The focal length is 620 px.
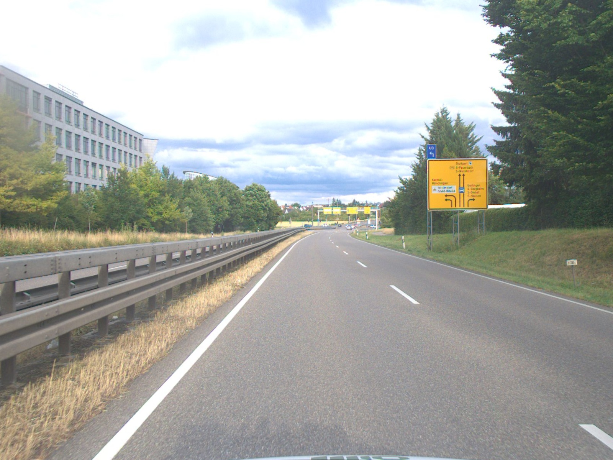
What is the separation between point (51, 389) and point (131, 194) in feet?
230

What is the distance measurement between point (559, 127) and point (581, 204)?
20168mm

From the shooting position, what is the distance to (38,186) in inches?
1724

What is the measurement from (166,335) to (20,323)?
337 cm

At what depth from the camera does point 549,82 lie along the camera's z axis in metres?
20.1

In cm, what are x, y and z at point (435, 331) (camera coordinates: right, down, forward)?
(193, 145, 918)

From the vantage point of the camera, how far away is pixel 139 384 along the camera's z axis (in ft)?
19.6

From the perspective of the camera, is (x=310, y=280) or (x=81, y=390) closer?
(x=81, y=390)

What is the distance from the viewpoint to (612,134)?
1863cm

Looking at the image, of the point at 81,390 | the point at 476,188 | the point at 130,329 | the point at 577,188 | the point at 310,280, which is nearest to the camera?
the point at 81,390

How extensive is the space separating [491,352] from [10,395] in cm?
534

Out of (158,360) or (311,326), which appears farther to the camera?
(311,326)

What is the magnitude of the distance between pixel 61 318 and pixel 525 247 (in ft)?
88.8

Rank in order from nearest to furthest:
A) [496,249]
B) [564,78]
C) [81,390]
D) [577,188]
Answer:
1. [81,390]
2. [564,78]
3. [496,249]
4. [577,188]

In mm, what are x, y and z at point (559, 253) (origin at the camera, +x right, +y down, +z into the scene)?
(10538, 947, 25400)

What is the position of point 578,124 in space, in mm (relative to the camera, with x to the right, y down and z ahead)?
(8531, -3148, 19083)

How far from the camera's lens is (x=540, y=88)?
20.5m

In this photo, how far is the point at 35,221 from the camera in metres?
55.0

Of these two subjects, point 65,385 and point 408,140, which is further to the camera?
point 408,140

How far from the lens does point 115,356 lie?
694 centimetres

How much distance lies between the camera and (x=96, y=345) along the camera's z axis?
781cm

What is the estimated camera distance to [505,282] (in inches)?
704

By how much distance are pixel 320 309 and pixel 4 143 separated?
135ft
